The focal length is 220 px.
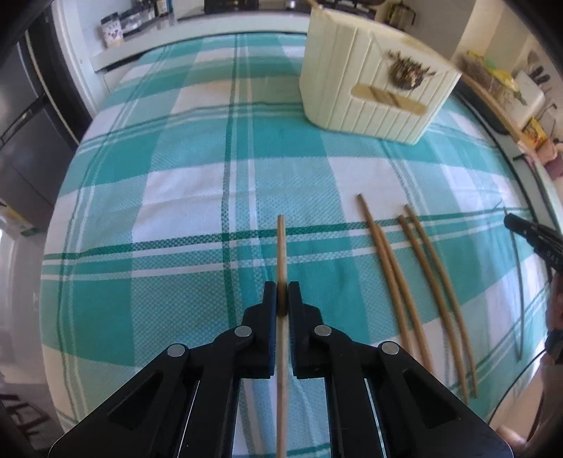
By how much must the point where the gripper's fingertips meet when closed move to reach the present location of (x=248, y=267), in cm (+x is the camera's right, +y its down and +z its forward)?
(-2.2, -1.1, 2.2)

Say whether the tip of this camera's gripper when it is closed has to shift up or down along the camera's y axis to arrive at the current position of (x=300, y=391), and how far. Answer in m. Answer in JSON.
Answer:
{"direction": "down", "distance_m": 0.073}

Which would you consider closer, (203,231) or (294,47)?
(203,231)

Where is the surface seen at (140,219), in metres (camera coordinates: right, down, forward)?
(-0.120, -0.012, 0.159)

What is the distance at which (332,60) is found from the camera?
146mm

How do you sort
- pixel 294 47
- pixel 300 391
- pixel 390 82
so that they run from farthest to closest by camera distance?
pixel 294 47 > pixel 390 82 > pixel 300 391

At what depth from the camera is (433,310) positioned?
14.8cm

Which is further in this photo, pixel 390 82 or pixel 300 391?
pixel 390 82

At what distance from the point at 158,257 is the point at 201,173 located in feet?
0.27

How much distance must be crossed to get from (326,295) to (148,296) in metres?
0.13

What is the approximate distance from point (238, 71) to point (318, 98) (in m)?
0.18

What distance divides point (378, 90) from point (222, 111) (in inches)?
6.83

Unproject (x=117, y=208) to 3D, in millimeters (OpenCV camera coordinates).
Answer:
(-152, -24, 162)

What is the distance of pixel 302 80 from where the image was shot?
0.23 meters

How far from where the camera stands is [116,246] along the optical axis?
148 millimetres

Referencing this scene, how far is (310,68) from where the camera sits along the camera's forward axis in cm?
18.8

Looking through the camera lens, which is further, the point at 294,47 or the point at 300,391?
the point at 294,47

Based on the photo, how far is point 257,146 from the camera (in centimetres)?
20.0

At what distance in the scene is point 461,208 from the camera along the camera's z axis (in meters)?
0.20

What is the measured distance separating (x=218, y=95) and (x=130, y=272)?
0.23 meters

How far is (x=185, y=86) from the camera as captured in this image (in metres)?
0.25

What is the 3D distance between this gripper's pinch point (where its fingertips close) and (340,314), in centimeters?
5.2

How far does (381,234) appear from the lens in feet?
0.56

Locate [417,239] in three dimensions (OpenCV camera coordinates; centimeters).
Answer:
(12.9, 0.5, 17.4)

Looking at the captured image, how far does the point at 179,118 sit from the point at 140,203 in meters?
0.12

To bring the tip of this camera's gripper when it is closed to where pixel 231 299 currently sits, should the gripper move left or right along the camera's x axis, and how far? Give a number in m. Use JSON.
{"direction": "left", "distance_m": 0.033}

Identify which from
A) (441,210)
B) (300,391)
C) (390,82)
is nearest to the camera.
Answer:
(300,391)
